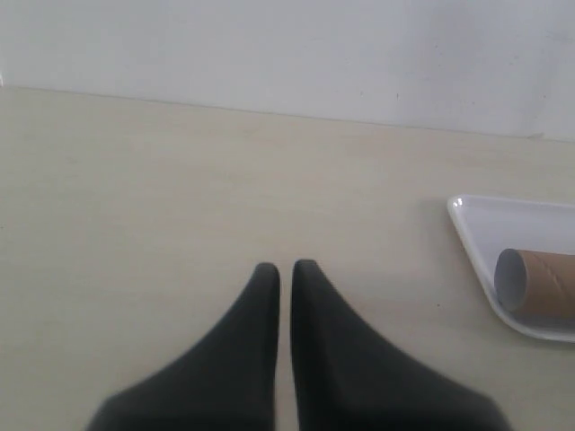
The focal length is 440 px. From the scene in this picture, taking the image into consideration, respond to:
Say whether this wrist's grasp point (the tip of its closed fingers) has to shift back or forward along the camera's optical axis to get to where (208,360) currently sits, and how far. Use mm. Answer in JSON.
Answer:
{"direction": "back", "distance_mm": 51}

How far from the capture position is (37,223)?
41.8cm

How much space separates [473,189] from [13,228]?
1.621ft

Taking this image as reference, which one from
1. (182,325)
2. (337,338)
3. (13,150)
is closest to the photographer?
(337,338)

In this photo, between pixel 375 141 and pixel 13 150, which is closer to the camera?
pixel 13 150

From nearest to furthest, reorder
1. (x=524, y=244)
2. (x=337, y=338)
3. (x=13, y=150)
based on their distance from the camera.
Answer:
(x=337, y=338), (x=524, y=244), (x=13, y=150)

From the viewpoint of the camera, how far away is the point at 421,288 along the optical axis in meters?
0.386

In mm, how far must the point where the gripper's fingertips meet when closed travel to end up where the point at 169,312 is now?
247

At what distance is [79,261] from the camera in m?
0.380

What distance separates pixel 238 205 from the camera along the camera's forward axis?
46.8 cm

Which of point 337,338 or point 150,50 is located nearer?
point 337,338

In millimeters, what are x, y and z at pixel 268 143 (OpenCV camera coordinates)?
(-24, -71, 597)

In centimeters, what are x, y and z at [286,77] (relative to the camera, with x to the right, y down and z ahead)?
(0.0, -17.2, 64.6)

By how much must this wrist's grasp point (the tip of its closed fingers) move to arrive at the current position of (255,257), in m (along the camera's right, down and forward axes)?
(-0.029, 0.024, 0.282)

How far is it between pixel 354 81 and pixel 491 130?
0.227 m

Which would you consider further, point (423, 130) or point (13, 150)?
point (423, 130)

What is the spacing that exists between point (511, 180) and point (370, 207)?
0.689 ft

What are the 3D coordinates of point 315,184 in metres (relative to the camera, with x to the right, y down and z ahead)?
(0.035, -0.013, 0.516)

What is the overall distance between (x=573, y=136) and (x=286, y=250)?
1.742ft

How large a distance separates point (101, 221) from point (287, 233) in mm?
178

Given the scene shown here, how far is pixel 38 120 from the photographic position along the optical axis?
1.957ft

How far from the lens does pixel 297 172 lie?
53.7cm

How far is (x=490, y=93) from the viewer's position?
64.7 cm

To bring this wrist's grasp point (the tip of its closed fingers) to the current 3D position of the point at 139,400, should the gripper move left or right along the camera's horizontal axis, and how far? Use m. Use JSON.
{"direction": "left", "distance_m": 0.020}

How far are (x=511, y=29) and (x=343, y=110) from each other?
245 mm

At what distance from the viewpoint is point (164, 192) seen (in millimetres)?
476

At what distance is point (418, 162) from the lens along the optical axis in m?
0.586
